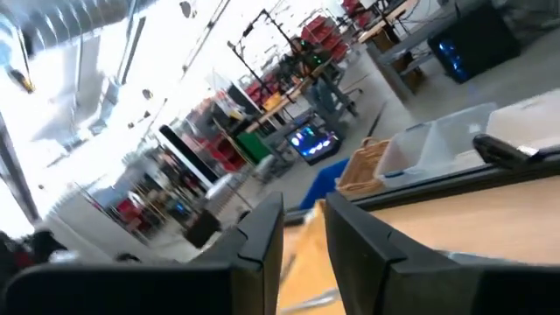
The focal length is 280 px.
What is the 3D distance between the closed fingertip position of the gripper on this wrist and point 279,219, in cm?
2.9

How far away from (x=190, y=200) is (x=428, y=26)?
13.513 ft

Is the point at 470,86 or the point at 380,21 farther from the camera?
the point at 380,21

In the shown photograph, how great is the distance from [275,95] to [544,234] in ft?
12.136

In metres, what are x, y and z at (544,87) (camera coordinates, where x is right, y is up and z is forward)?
(1.685, 0.433, 1.785)

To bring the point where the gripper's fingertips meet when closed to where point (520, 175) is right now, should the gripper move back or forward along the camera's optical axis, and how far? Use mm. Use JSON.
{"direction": "forward", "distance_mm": 188}

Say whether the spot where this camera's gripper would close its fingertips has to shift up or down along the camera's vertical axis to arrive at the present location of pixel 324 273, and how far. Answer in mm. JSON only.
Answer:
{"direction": "down", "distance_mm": 148}

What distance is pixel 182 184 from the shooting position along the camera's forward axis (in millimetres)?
4828

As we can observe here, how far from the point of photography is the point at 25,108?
360.9 cm

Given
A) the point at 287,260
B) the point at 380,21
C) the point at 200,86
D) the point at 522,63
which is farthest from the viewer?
the point at 200,86

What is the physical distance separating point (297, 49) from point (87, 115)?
11.636ft

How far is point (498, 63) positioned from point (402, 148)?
50.39 inches

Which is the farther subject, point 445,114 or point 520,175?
point 445,114

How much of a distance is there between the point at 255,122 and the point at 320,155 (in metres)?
1.013

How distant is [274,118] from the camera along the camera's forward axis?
4018 millimetres

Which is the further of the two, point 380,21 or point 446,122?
point 380,21

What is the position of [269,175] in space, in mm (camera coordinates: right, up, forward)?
(-131, -298, 4528)

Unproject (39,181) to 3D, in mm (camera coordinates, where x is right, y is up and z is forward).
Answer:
(-3681, -386, 4355)

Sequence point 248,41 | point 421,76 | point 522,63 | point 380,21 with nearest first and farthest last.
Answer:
1. point 522,63
2. point 380,21
3. point 421,76
4. point 248,41

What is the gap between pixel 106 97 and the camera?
185.11 inches

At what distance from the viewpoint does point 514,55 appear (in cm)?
234.0

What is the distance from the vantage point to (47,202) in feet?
14.233

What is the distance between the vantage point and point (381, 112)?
3.433 metres

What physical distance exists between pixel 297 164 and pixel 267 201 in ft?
13.253

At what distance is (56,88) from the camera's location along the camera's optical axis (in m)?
3.713

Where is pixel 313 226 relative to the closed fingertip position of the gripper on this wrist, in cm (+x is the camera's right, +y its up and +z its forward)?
(5.0, -10.0, 37.8)

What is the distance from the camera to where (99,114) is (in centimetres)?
468.9
